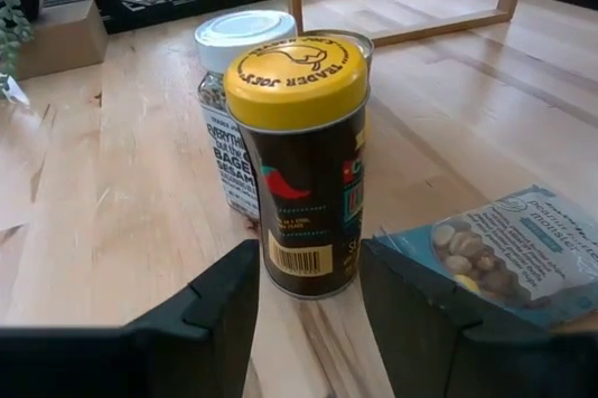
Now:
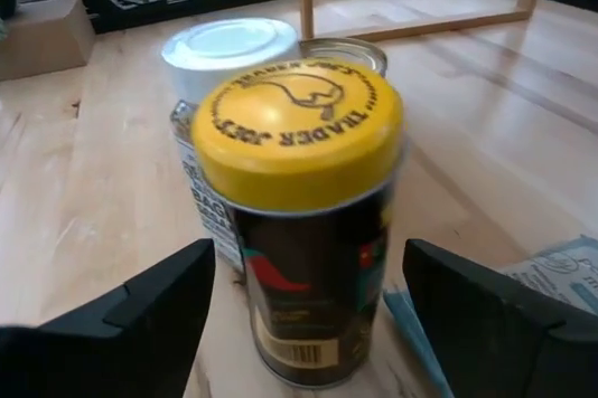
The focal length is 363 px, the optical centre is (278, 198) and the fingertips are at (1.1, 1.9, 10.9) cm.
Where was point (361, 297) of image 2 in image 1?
[346, 210]
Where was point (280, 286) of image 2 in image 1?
[287, 195]
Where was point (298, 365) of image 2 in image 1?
[302, 273]
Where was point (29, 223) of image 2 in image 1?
[71, 191]
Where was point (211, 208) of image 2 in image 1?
[229, 162]
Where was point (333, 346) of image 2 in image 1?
[328, 252]
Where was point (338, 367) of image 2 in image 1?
[333, 275]
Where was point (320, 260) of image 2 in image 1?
[315, 170]
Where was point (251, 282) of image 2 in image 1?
[265, 199]
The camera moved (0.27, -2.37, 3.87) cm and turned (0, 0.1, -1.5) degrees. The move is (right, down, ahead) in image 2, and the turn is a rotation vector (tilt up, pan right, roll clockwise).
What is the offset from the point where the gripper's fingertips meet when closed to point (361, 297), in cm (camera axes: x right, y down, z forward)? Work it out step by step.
In image 1: (346, 210)
Lens distortion: small
Corrected for the turn = (346, 210) rotated by (0, -0.1, 1.5) degrees = (345, 212)
Shift in y = 212 − 297 = -85 px
Pixels from centre = 212 − 198 = 14 px
Depth = (focal length × move down − pixels from centre × move ahead) / shift = (363 × (-2.37) − 14 × 3.87) / (-85) = (-860.31 − 54.18) / (-85) = -914.49 / (-85) = 10.8 cm
Right of the camera = (x − centre x) × depth / focal length = (361 − 278) × 10.8 / 363 = 2.5 cm
Down from the camera = (y − centre y) × depth / focal length = (297 − 198) × 10.8 / 363 = 2.9 cm
Offset = (right, down, depth) − fingertips = (2.5, 2.9, 10.8) − (1.1, 1.9, 10.9) = (1.4, 1.0, -0.1) cm
Would the fingertips close on that exact spot? maybe
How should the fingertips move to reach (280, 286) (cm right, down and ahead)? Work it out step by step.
In image 1: (287, 195)
Lens distortion: small
Corrected for the turn = (287, 195) rotated by (0, -0.1, 1.5) degrees = (286, 195)
Shift in y = 195 − 286 = -91 px
Pixels from centre = 195 − 198 = -3 px
Depth = (focal length × move down − pixels from centre × move ahead) / shift = (363 × (-2.37) − (-3) × 3.87) / (-91) = (-860.31 − (-11.61)) / (-91) = -848.7 / (-91) = 9.3 cm
Right of the camera = (x − centre x) × depth / focal length = (280 − 278) × 9.3 / 363 = 0.1 cm
Down from the camera = (y − centre y) × depth / focal length = (286 − 198) × 9.3 / 363 = 2.3 cm
Offset = (right, down, depth) − fingertips = (0.1, 2.3, 9.3) − (1.1, 1.9, 10.9) = (-1.0, 0.4, -1.6) cm
Would the fingertips close on that exact spot? yes
